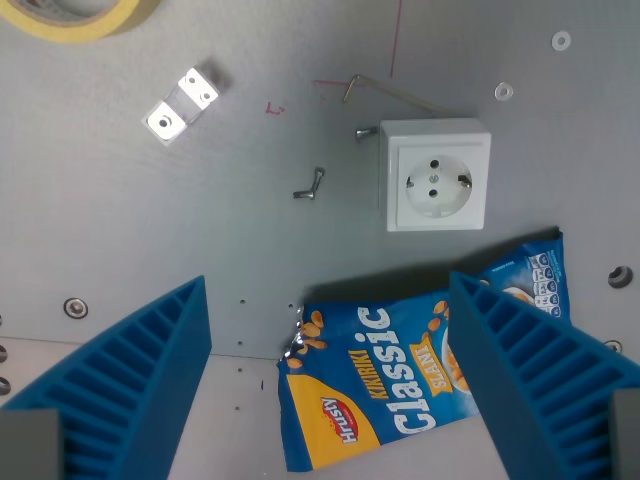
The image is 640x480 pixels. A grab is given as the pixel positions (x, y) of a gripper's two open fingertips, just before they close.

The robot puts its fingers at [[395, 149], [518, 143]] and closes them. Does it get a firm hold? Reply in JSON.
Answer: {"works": false, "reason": "finger_hits_object"}

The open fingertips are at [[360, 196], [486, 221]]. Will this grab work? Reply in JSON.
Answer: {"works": true}

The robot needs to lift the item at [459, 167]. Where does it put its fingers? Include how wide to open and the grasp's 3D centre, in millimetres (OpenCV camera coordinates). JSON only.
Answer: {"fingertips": [[365, 171], [493, 168]], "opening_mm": 83, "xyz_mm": [69, -50, 395]}

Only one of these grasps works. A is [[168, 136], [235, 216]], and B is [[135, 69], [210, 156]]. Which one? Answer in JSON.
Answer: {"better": "B", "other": "finger_hits_object"}

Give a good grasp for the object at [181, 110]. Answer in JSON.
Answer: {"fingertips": [[157, 77], [210, 128]]}

